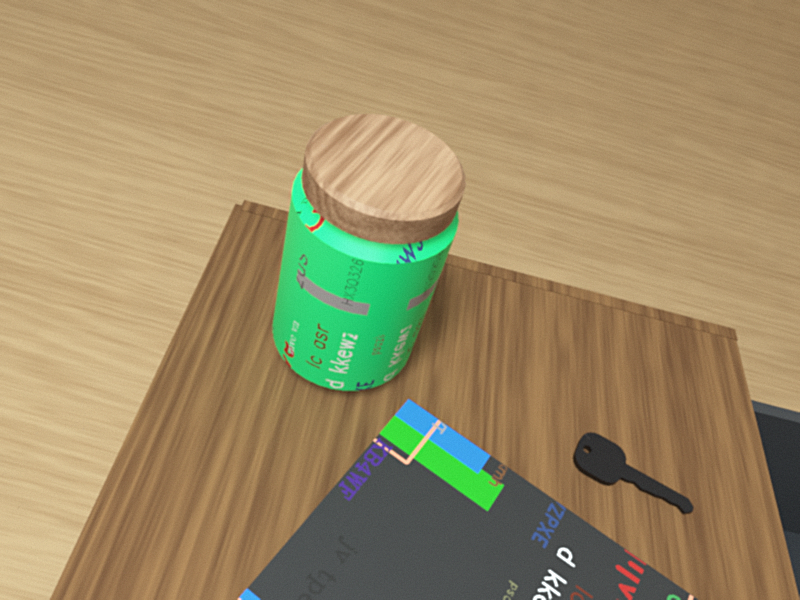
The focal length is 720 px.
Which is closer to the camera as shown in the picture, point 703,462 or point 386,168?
point 386,168

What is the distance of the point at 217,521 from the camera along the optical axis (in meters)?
0.266

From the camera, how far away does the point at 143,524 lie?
259mm

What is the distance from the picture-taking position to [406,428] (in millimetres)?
290

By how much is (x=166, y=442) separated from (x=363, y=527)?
0.085 metres

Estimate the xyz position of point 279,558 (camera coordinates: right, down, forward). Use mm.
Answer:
(-41, 87, 245)

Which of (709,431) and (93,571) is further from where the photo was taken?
(709,431)

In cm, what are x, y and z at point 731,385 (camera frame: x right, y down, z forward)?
(17.0, 4.4, 37.1)

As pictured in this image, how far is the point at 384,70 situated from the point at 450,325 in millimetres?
826

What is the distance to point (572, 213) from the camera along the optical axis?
964mm

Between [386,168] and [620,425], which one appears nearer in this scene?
[386,168]

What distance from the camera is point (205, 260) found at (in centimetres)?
76.6

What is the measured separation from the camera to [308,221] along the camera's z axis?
0.255 metres

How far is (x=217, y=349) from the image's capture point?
31.6 centimetres

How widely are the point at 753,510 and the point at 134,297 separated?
1.908 feet

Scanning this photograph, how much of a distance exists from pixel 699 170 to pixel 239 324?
0.967 metres

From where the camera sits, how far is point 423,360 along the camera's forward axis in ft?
1.106

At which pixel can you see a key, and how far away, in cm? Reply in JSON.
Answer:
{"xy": [615, 469], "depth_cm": 31.6}
